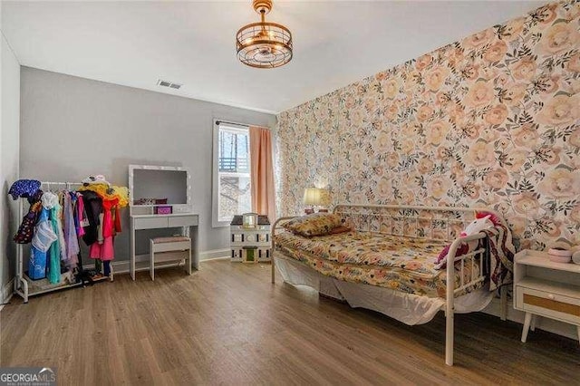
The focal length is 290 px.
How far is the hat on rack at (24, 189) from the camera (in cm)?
271.7
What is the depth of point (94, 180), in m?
3.359
